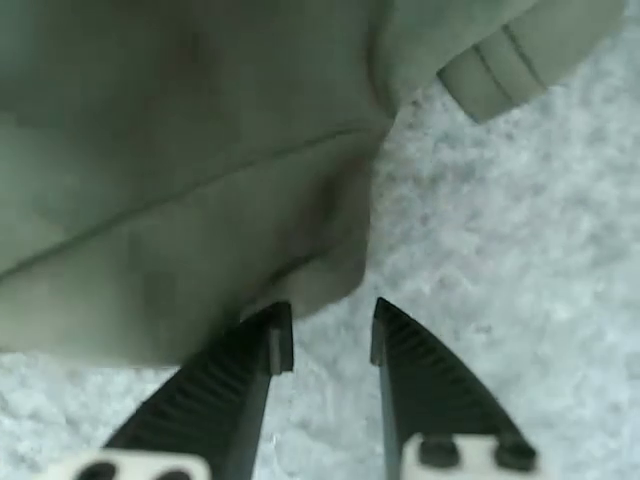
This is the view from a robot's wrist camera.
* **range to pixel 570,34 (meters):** 0.113
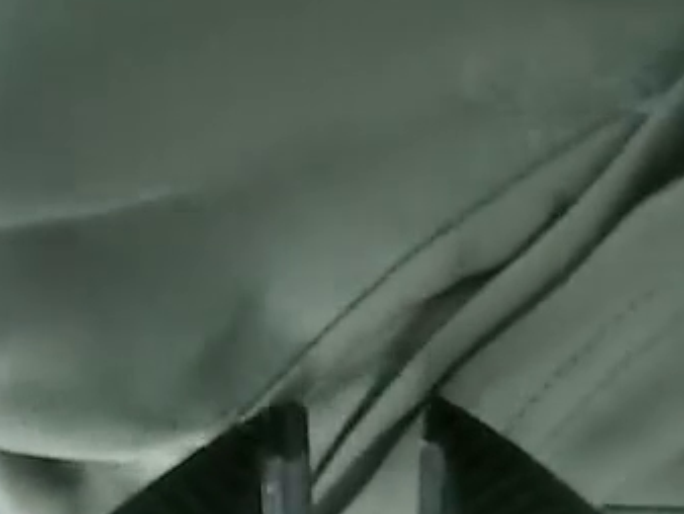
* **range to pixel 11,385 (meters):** 0.126
